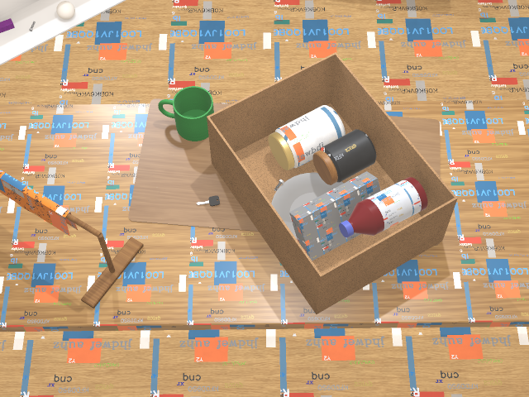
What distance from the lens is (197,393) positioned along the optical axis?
8.642 feet

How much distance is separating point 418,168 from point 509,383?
116.0 cm

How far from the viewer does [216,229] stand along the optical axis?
5.999ft

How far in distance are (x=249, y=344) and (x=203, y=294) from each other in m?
0.984

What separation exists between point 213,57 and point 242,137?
142.2 cm

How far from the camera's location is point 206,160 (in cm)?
190.9

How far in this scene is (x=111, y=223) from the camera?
1.837 metres

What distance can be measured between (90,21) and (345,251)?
1892mm

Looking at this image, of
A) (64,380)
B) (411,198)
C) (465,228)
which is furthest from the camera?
(64,380)

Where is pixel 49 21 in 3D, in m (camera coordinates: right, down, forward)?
(-0.788, -0.649, 3.329)

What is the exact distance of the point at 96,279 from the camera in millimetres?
1774

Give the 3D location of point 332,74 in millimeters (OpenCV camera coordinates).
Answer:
(142, -257, 1888)

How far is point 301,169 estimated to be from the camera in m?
1.892

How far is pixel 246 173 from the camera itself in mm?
1694

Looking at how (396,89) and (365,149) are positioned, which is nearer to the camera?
(365,149)

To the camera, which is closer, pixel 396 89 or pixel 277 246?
pixel 277 246

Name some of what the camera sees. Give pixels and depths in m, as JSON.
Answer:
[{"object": "mug", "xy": [190, 107], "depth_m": 1.962}, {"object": "bottle", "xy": [386, 208], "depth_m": 1.694}]

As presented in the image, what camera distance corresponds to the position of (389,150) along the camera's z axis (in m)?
1.818
